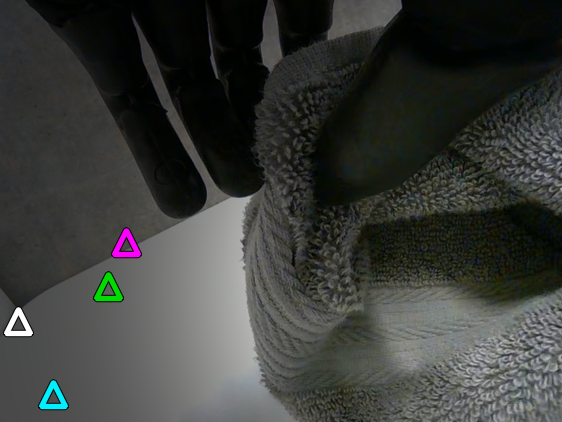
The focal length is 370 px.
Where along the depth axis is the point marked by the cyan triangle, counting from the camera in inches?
14.4 in from the camera.
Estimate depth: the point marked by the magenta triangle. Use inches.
It's 23.7 in away.
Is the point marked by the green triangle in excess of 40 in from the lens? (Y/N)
N
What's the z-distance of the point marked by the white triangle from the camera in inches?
Its depth is about 20.2 in.
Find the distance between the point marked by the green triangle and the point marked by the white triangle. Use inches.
About 5.2 in, straight-line.
